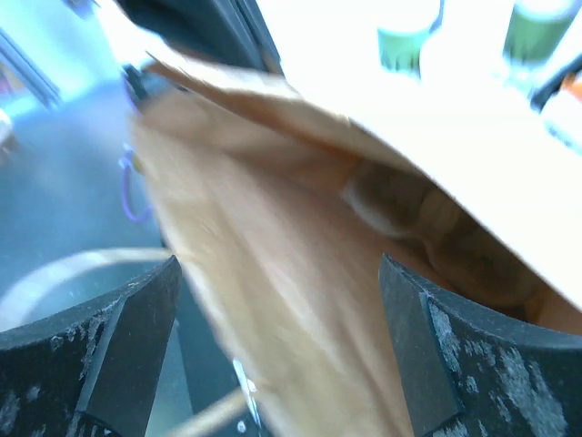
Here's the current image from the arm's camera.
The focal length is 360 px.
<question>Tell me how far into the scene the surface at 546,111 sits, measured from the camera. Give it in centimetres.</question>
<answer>about 46.6 cm</answer>
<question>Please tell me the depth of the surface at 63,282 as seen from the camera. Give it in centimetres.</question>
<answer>about 47.8 cm</answer>
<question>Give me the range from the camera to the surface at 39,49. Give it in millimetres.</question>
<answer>about 640 mm</answer>
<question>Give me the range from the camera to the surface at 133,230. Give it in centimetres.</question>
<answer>about 50.0 cm</answer>
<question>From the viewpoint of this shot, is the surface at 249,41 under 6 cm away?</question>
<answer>no</answer>
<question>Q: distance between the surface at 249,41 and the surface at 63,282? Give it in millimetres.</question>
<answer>about 468 mm</answer>
